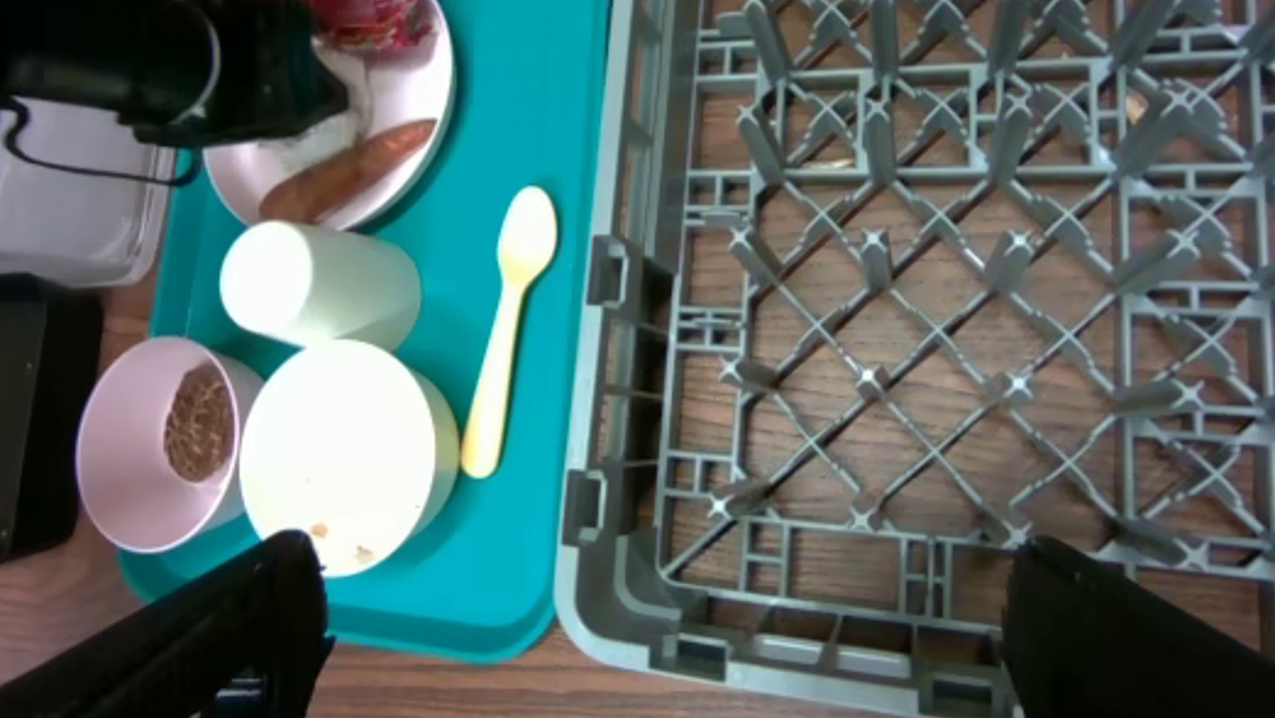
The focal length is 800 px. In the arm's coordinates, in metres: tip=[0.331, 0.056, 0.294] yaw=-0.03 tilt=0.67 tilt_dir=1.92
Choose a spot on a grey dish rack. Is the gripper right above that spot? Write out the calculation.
Grey dish rack: pixel (1105, 98)
Going straight down, the gripper lands at: (836, 472)
Offset right in the image ≈ 0.128 m
Offset up in the image ≈ 0.172 m
Image right, in the arm's axes = (cos(yaw), sin(yaw)) = (cos(-0.03), sin(-0.03)) = (1.000, -0.030)
Image up, in the arm's axes = (-sin(yaw), cos(yaw)) = (0.030, 1.000)
Move = offset right × image right + offset up × image up = 0.128 × (1.000, -0.030) + 0.172 × (0.030, 1.000) = (0.133, 0.168) m
Target = tip + move = (0.331, 0.056) + (0.133, 0.168) = (0.464, 0.224) m
Distance to move = √(0.133² + 0.168²) = 0.214 m
Lined up (within 0.02 m)? 0.214 ≥ 0.02, so no
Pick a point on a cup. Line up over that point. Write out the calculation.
Cup: pixel (318, 286)
Going straight down, the gripper lands at: (836, 472)
Offset right in the image ≈ -0.244 m
Offset up in the image ≈ 0.086 m
Image right, in the arm's axes = (cos(yaw), sin(yaw)) = (cos(-0.03), sin(-0.03)) = (1.000, -0.030)
Image up, in the arm's axes = (-sin(yaw), cos(yaw)) = (0.030, 1.000)
Move = offset right × image right + offset up × image up = -0.244 × (1.000, -0.030) + 0.086 × (0.030, 1.000) = (-0.241, 0.093) m
Target = tip + move = (0.331, 0.056) + (-0.241, 0.093) = (0.090, 0.149) m
Distance to move = √((-0.241)² + 0.093²) = 0.258 m
Lined up to begin with (within 0.02 m)? 0.258 ≥ 0.02, so no
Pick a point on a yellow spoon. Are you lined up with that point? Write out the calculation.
Yellow spoon: pixel (526, 250)
Going straight down, the gripper lands at: (836, 472)
Offset right in the image ≈ -0.165 m
Offset up in the image ≈ 0.115 m
Image right, in the arm's axes = (cos(yaw), sin(yaw)) = (cos(-0.03), sin(-0.03)) = (1.000, -0.030)
Image up, in the arm's axes = (-sin(yaw), cos(yaw)) = (0.030, 1.000)
Move = offset right × image right + offset up × image up = -0.165 × (1.000, -0.030) + 0.115 × (0.030, 1.000) = (-0.162, 0.120) m
Target = tip + move = (0.331, 0.056) + (-0.162, 0.120) = (0.169, 0.176) m
Distance to move = √((-0.162)² + 0.120²) = 0.202 m
Lined up (within 0.02 m)? 0.202 ≥ 0.02, so no
